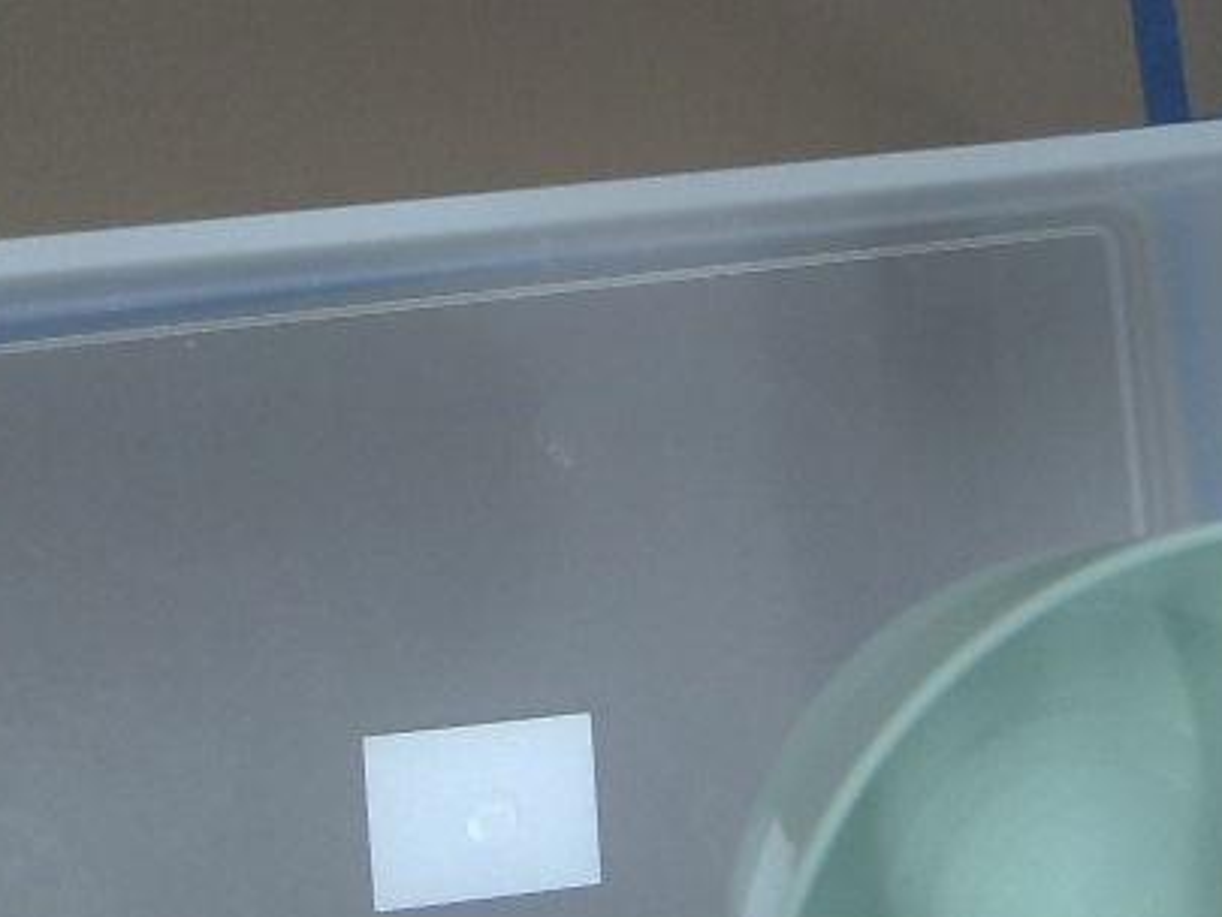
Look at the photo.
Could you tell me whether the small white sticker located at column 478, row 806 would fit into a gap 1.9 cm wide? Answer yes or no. No.
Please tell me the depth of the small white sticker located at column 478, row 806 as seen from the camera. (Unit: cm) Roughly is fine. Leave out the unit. 28
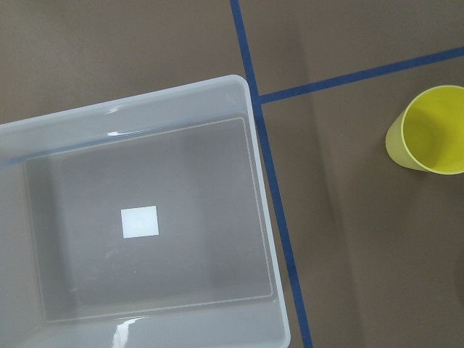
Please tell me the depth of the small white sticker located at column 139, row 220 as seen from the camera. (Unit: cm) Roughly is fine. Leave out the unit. 41
